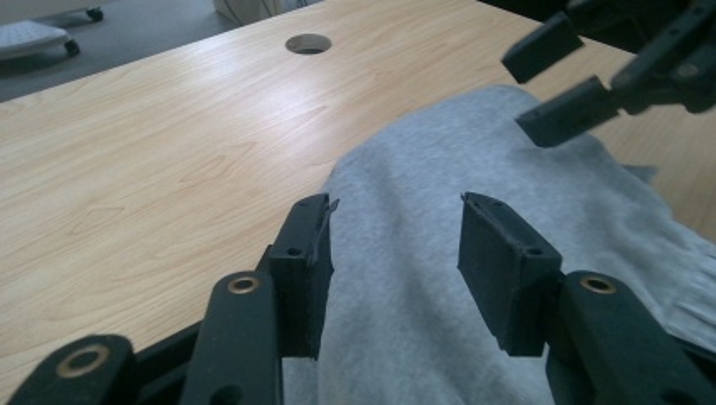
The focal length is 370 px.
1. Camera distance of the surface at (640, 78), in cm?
Approx. 16.3 cm
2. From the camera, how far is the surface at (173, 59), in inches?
Approx. 14.3 in
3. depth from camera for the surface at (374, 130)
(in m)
Approx. 0.293 m
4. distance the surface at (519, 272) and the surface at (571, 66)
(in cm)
Approx. 38.6 cm
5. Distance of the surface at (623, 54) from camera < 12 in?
No
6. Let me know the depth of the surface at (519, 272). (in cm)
Approx. 7.2 cm
